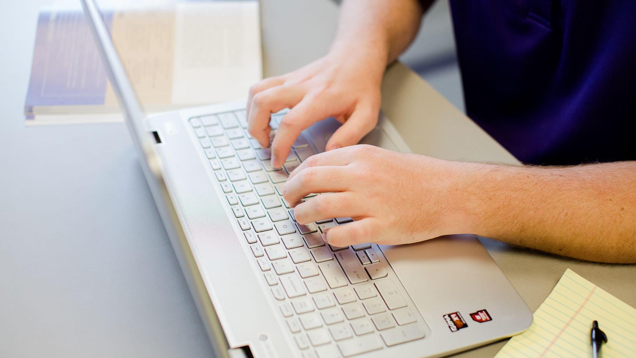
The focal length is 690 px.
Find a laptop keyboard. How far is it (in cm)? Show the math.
Position in the image: (300, 254)
Opposite edges: (203, 116), (380, 348)
Apparent span = √((380 - 203)² + (348 - 116)²) = 292 px
Real span ≈ 30.0 cm
Depth = focal length · real span / apparent span = 690 · 30.0 / 292 = 70.9 cm
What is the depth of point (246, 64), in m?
1.000
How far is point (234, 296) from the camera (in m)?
0.676
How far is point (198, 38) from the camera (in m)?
1.040
